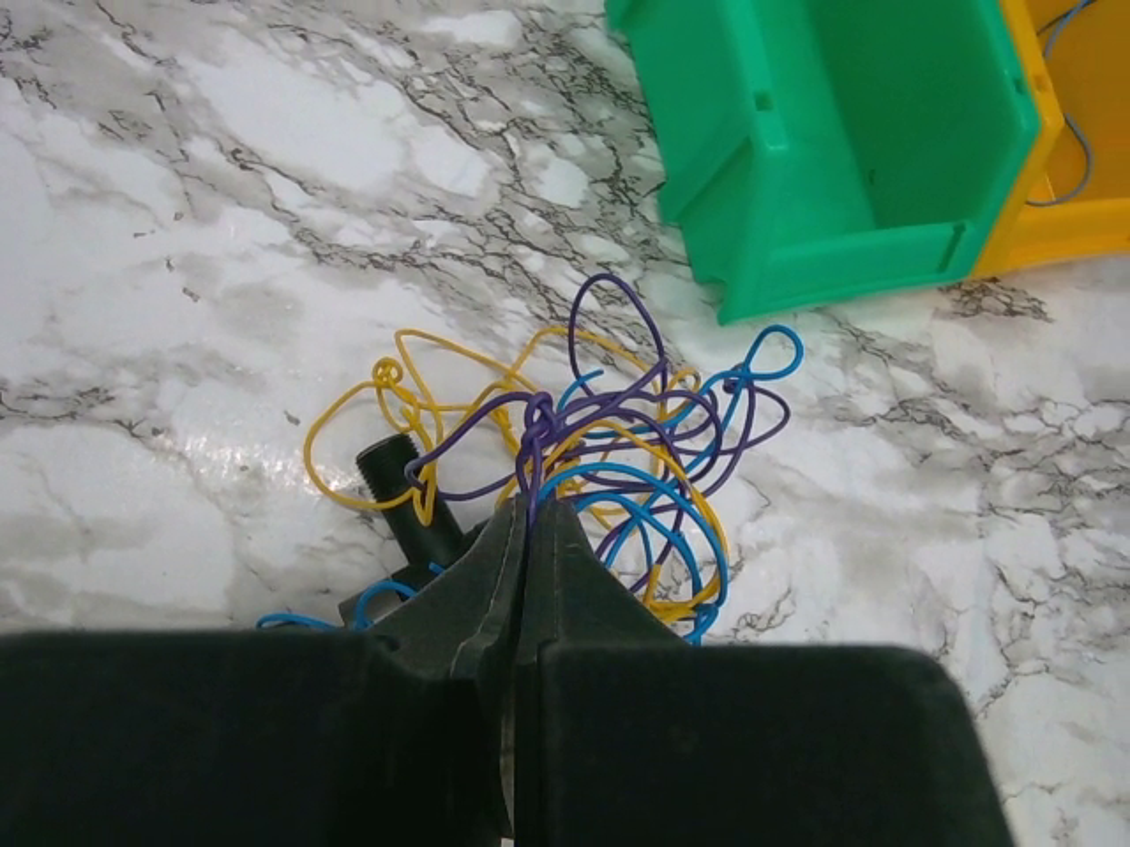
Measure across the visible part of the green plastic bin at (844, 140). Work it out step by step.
Real size ≈ 13.4 cm
Edge pixels: (664, 162), (1030, 94)
Size in pixels = √((1030 - 664)² + (162 - 94)²) = 372 px
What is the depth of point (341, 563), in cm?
23.0
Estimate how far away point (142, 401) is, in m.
0.222
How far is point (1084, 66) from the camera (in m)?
0.333
